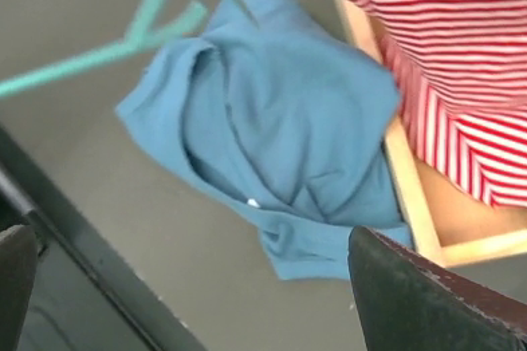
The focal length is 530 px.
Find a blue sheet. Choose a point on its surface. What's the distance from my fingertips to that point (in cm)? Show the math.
Where the fingertips would meet: at (190, 236), depth ≈ 14.9 cm
Blue sheet: at (267, 117), depth ≈ 50.3 cm
Forward = object depth − fingertip depth = 50.3 − 14.9 = 35.4 cm
Right of the fingertips ≈ 6.5 cm
Down from the fingertips ≈ -6.6 cm
Total distance = √(forward² + right² + down²) = √(35.4² + 6.5² + (-6.6)²) = 36.6 cm
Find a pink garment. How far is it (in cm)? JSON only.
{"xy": [506, 14], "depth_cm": 29.0}
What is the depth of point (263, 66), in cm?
49.6
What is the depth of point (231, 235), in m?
0.52
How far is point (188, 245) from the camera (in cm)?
52.8
